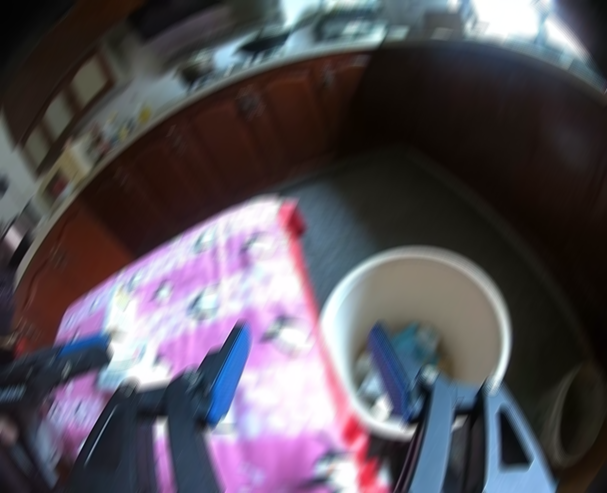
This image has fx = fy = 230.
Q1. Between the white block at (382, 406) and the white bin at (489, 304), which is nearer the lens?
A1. white bin

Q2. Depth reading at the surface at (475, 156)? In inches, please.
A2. 28.8

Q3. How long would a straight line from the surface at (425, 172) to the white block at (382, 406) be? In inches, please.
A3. 49.0

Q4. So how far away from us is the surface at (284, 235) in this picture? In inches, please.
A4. 13.4

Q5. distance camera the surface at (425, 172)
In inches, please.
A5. 44.6

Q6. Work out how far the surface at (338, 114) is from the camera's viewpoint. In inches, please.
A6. 42.5

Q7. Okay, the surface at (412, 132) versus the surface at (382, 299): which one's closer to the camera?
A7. surface at (382, 299)

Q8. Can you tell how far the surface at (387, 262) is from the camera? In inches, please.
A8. 13.7

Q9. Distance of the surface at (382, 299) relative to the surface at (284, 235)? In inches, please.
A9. 8.4

